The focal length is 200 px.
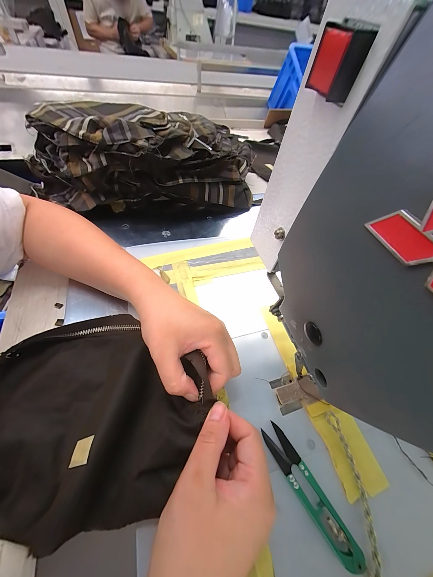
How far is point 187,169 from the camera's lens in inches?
12.55

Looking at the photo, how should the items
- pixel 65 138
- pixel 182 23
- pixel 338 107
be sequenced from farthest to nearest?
1. pixel 182 23
2. pixel 65 138
3. pixel 338 107

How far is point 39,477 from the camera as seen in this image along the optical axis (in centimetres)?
16.7

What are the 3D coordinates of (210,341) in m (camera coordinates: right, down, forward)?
(-0.005, 0.046, 0.175)

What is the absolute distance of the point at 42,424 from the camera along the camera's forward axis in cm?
18.3

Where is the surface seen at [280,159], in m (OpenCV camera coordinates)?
(0.040, -0.079, 0.124)

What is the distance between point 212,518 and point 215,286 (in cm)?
22.6

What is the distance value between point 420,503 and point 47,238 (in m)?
0.463

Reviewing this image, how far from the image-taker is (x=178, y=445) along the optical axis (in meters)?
0.163

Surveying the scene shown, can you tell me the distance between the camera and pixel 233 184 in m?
0.381

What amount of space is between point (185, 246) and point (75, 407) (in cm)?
24.6

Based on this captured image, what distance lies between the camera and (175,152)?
30.1cm

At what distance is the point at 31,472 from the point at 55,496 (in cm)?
3.0

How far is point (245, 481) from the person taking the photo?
0.131m

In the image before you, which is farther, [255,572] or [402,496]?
[402,496]

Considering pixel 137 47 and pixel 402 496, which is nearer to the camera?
pixel 402 496

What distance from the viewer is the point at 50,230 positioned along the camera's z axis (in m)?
0.234

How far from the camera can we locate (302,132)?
0.105 meters

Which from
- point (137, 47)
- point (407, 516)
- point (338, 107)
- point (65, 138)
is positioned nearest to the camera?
point (338, 107)

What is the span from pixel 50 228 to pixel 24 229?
0.034 m

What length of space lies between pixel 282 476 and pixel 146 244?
326 mm

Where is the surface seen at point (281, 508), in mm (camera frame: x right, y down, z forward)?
(56, 189, 173)
